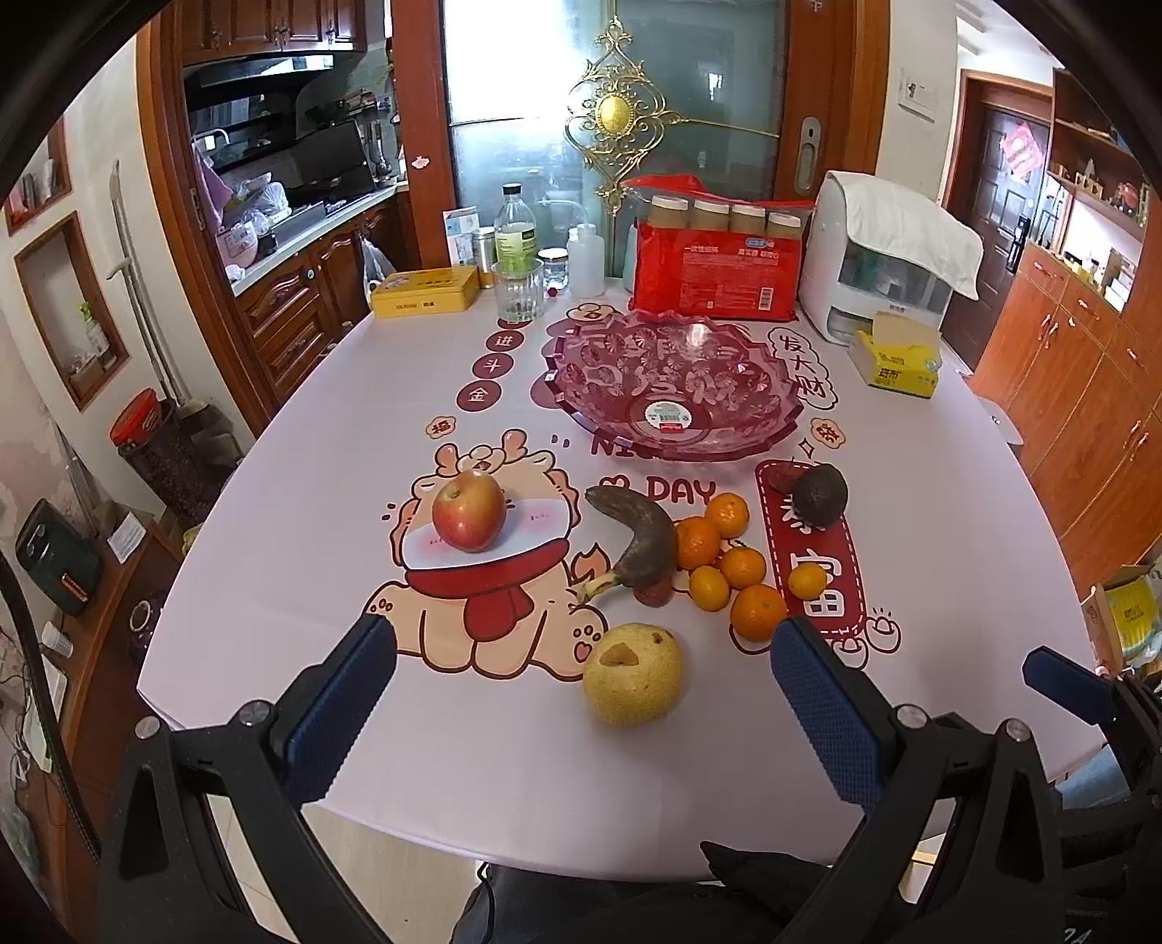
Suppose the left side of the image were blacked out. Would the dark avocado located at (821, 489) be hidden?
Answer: no
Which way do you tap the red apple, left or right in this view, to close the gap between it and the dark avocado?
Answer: right
